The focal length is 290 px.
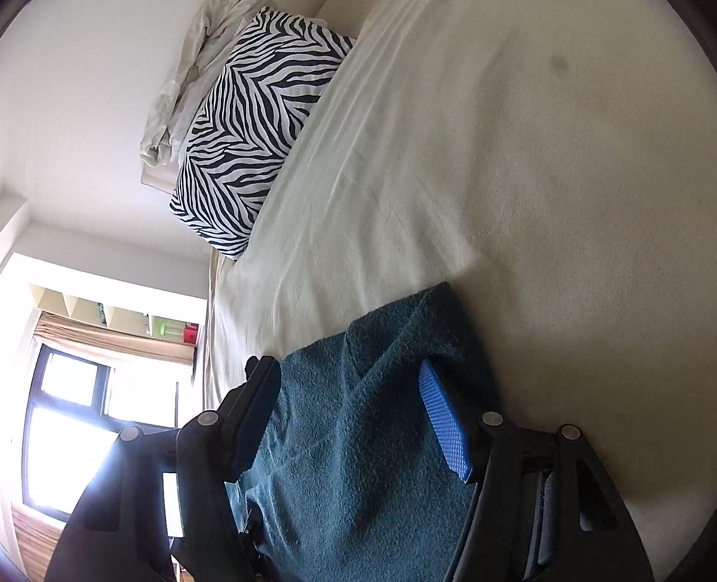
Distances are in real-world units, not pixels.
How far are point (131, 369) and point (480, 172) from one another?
2.840 metres

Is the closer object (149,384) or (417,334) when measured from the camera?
(417,334)

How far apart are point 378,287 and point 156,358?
2597mm

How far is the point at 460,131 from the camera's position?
0.124 metres

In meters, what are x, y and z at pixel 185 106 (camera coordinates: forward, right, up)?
(0.528, -0.446, 0.481)

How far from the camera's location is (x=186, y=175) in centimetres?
54.9

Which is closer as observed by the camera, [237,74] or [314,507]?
[314,507]

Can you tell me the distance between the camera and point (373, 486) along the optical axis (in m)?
0.117

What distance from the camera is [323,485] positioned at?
0.548 feet

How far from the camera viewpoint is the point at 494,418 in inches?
2.85

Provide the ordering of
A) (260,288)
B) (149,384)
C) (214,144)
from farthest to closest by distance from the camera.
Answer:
(149,384), (214,144), (260,288)

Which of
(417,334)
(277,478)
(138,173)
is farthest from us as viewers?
(138,173)

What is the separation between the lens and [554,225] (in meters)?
0.082

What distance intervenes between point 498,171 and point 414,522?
0.160m

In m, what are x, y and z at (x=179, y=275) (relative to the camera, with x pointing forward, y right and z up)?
(1.844, -1.334, 0.112)

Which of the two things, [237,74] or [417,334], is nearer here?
[417,334]

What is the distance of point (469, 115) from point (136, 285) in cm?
218.1

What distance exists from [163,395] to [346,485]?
107.85 inches

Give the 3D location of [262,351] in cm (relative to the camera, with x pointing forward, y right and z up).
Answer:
(32.3, -11.4, -7.2)

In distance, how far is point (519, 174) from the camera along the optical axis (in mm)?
95

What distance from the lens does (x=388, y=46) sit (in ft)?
0.678

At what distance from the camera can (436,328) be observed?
0.108 metres

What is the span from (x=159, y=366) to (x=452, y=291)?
105.58 inches
